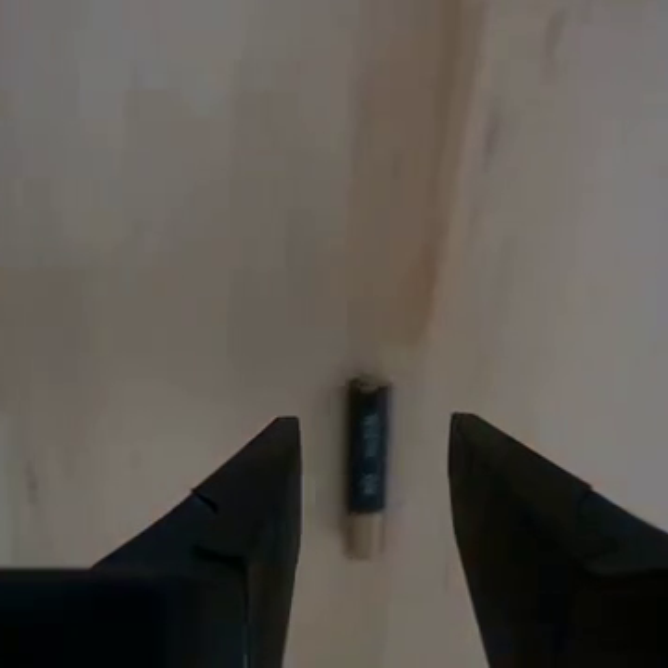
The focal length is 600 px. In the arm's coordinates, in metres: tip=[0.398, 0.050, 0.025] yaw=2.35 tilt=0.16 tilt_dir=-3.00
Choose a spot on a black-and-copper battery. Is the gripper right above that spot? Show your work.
Black-and-copper battery: at (368, 392)
Spot straight below the gripper: (337, 385)
Error right in the image: about 0.006 m
Error up in the image: about -0.001 m
Image right, in the arm's axes = (cos(yaw), sin(yaw)) = (cos(2.35), sin(2.35)) = (-0.703, 0.711)
Image up, in the arm's axes = (-sin(yaw), cos(yaw)) = (-0.711, -0.703)
Move = error right * image right + error up * image up = 0.006 * (-0.703, 0.711) + (-0.001) * (-0.711, -0.703) = (-0.004, 0.005) m
Target = tip + move = (0.398, 0.050) + (-0.004, 0.005) = (0.394, 0.055) m
Distance to move = sqrt((-0.004)^2 + 0.005^2) = 0.006 m
Lined up (within 0.02 m)? 0.006 < 0.02, so yes
